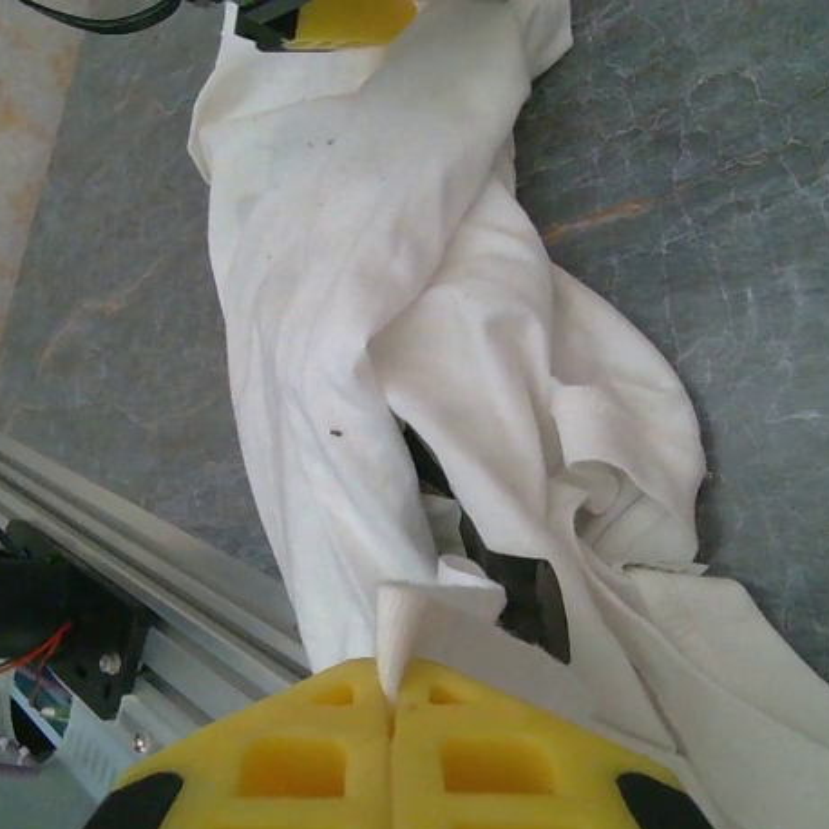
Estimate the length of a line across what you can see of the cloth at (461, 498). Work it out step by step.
Actual size: about 17.4 cm
Endpoints: (286, 583), (683, 392)
Apparent size = sqrt((683 - 286)^2 + (583 - 392)^2) = 441 px
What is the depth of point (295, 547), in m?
0.290
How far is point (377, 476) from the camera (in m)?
0.241
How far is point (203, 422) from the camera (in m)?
0.411
